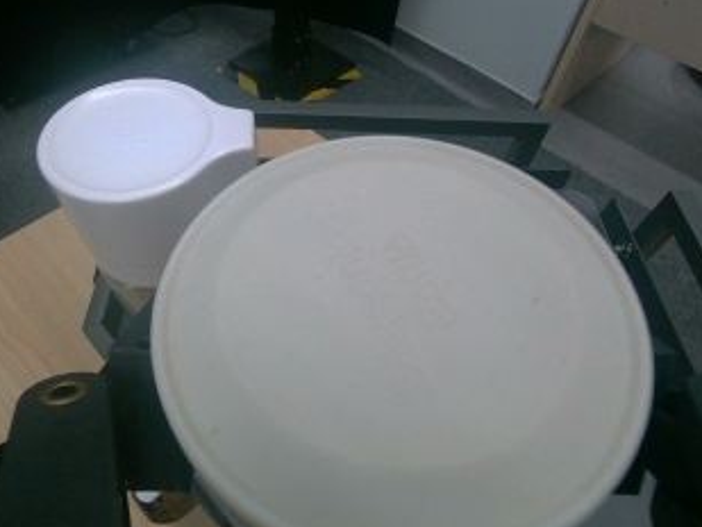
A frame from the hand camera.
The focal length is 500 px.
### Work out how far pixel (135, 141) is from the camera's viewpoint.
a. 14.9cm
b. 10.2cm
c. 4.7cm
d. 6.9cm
a.

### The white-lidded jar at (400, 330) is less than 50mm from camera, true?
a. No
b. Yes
a.

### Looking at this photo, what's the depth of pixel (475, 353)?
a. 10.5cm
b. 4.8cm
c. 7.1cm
c.

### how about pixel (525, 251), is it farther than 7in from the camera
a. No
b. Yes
a.

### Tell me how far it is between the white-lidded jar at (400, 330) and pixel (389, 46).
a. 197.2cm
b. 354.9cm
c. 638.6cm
a.

